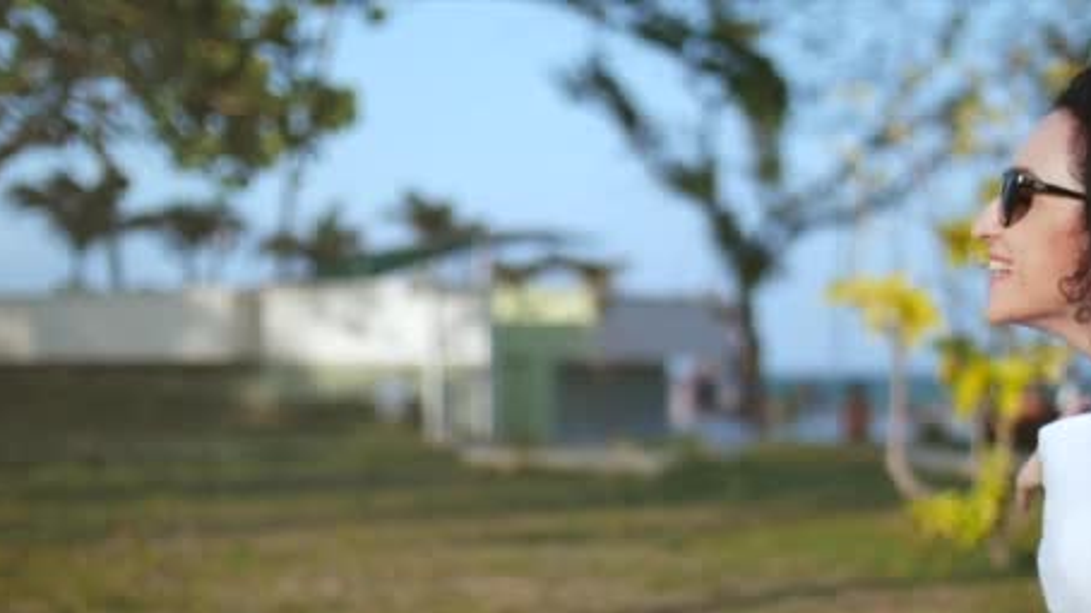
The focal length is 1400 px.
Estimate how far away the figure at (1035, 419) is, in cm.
728.9
